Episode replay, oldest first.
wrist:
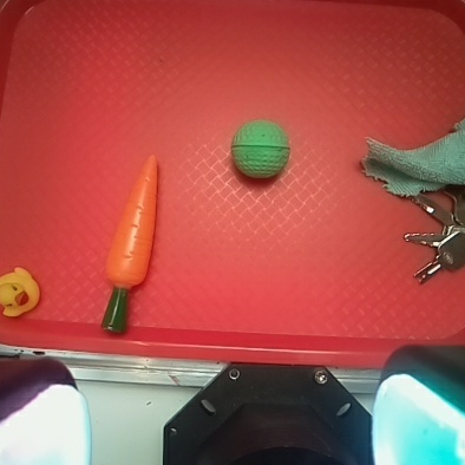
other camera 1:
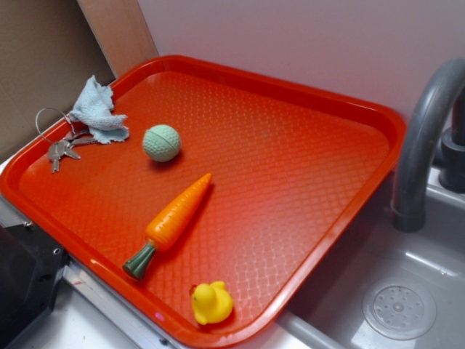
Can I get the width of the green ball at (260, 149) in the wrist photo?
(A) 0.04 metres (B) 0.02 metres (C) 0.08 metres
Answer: A
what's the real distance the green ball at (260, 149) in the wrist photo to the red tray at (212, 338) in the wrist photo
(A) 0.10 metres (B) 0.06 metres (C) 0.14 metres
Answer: C
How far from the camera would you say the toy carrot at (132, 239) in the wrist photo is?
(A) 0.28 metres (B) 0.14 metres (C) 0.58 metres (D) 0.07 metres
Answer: A
